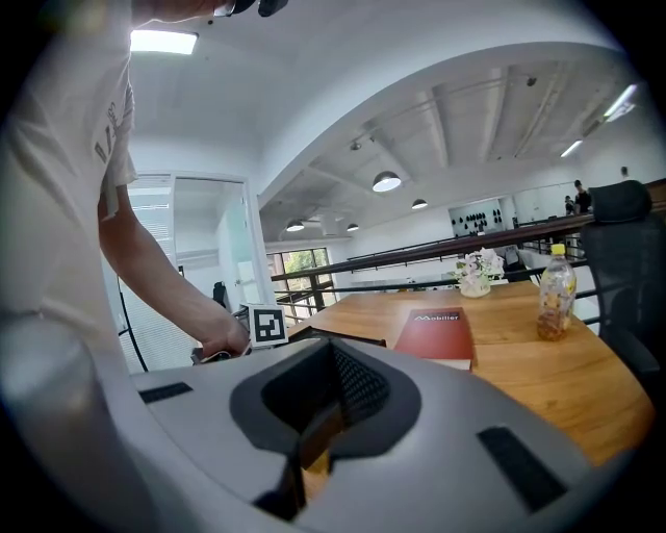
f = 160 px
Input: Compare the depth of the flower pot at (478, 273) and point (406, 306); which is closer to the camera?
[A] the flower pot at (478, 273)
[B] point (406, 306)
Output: [A] the flower pot at (478, 273)
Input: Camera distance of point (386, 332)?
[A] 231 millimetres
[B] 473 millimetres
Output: [B] 473 millimetres
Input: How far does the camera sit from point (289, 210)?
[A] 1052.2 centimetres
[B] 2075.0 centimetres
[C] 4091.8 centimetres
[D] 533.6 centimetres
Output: [D] 533.6 centimetres
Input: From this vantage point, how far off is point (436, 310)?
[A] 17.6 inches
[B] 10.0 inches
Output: [A] 17.6 inches
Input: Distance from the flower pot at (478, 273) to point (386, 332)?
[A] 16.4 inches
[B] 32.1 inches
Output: [A] 16.4 inches
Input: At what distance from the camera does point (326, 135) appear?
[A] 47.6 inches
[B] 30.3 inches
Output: [A] 47.6 inches
